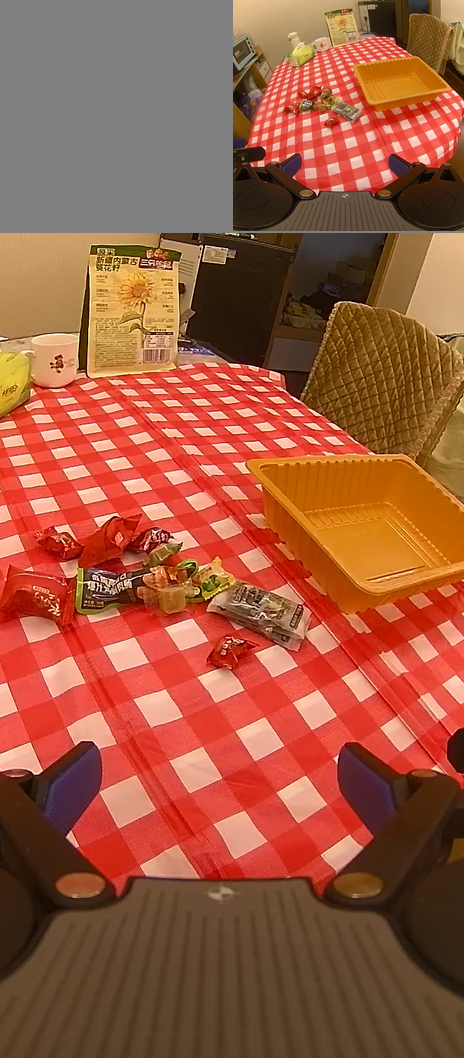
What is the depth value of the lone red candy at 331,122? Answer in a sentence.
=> I'd say 36.8 cm.
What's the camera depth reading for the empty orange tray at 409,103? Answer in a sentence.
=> I'd say 37.0 cm.
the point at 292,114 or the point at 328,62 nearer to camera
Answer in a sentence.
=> That's the point at 292,114.
